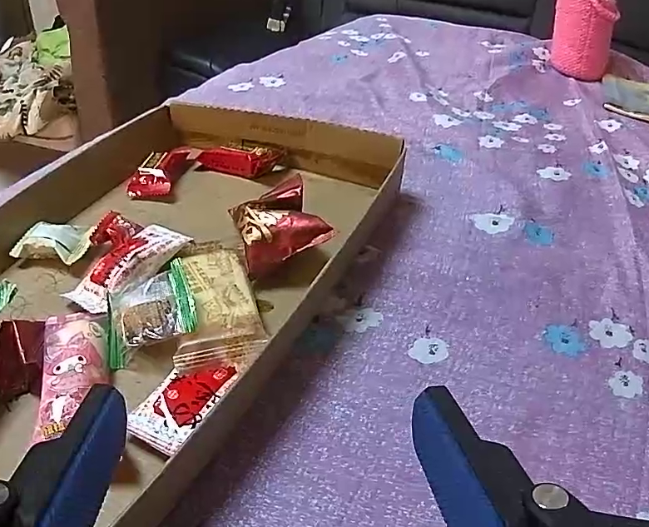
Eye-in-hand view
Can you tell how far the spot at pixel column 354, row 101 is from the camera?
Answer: about 45.5 cm
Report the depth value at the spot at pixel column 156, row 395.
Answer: about 19.7 cm
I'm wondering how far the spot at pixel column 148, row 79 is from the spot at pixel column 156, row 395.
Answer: about 138.5 cm
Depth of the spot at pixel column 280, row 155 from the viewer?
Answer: about 35.4 cm
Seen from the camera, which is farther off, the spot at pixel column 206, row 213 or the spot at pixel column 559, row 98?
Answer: the spot at pixel column 559, row 98
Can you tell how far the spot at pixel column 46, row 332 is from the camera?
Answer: about 21.8 cm
